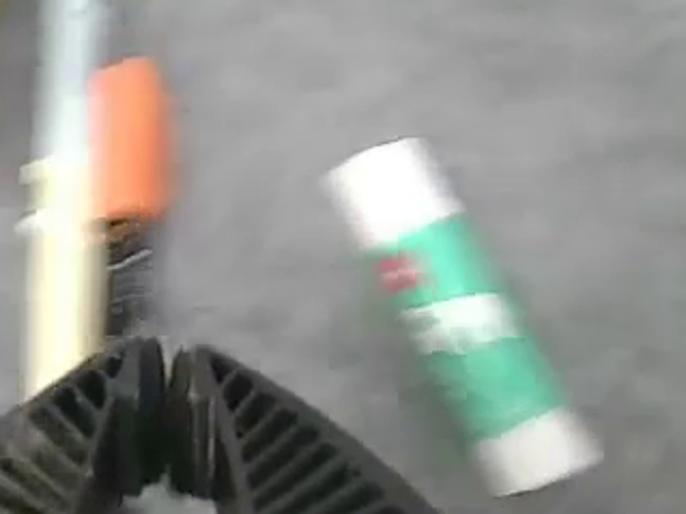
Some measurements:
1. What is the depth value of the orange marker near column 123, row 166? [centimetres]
About 22.9 cm.
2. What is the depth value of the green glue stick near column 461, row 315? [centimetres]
About 22.4 cm.
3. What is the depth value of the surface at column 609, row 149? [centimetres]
About 26.4 cm.
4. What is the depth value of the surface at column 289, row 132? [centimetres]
About 25.0 cm.
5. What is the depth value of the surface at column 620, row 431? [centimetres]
About 24.0 cm.
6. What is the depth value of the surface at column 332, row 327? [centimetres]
About 23.6 cm.
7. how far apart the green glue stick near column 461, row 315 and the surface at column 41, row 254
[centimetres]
I get 9.9 cm.
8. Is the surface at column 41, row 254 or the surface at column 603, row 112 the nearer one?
The surface at column 41, row 254 is closer to the camera.
